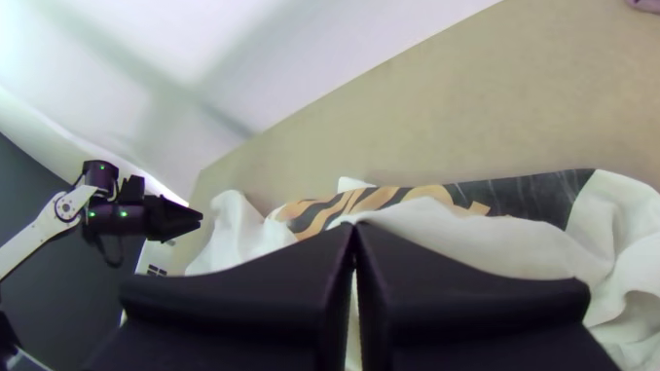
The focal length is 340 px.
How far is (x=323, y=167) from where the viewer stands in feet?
1.405

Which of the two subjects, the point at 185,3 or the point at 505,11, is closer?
the point at 505,11

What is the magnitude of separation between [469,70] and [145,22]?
0.577m

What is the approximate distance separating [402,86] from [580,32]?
21.9 centimetres

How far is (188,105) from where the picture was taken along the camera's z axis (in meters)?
0.711

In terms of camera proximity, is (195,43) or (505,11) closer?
(505,11)

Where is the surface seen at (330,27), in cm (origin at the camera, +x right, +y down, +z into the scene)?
(-0.2, -25.0, 49.1)

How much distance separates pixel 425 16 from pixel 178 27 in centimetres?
43.9

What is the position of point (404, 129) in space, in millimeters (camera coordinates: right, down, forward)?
(80, -60, 350)

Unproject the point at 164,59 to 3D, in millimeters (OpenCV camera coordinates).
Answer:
(-349, -246, 595)

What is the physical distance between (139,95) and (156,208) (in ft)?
1.251

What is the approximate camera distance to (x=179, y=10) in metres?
0.489

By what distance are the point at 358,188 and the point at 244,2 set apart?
0.365 m

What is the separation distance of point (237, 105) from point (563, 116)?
2.055 feet

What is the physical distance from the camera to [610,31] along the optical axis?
19.4 cm

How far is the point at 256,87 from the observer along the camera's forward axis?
633mm

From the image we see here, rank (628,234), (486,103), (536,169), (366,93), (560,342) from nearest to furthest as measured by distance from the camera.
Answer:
(560,342) → (628,234) → (536,169) → (486,103) → (366,93)

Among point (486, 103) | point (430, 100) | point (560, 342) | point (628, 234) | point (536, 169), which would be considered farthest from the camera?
point (430, 100)

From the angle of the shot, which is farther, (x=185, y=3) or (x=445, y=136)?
(x=185, y=3)

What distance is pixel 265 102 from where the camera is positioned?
26.38 inches

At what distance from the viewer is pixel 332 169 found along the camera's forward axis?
41.3cm

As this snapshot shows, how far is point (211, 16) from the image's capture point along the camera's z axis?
19.57 inches

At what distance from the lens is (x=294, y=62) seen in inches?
22.29
